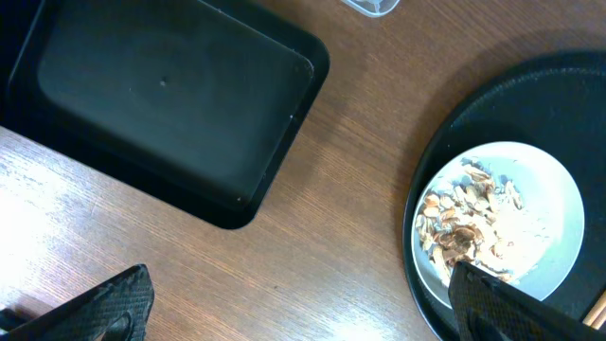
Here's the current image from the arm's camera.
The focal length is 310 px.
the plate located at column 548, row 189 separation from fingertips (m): 0.350
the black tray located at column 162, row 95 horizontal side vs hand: left
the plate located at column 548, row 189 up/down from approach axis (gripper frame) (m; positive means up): -0.089
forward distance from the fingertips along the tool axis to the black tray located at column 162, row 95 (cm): 22.4
